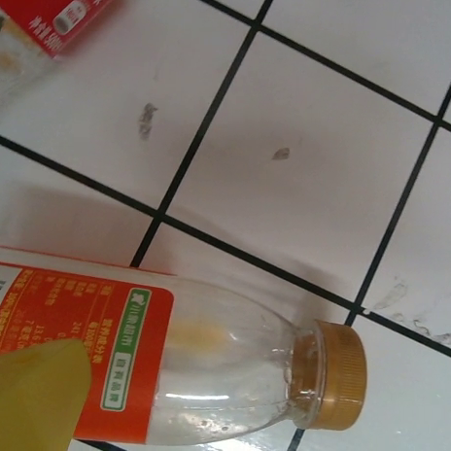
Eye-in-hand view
Q: Are my finger tips less than 2.5 centimetres off from the orange-label bottle seen at (187,359)? (Y/N)
A: N.
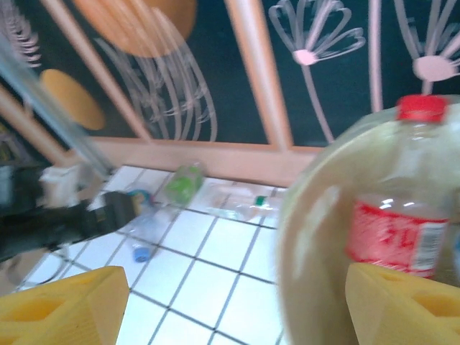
Q: Are my finger tips less than 24 centimetres off from the bin seen at (306,215)? (Y/N)
A: Y.
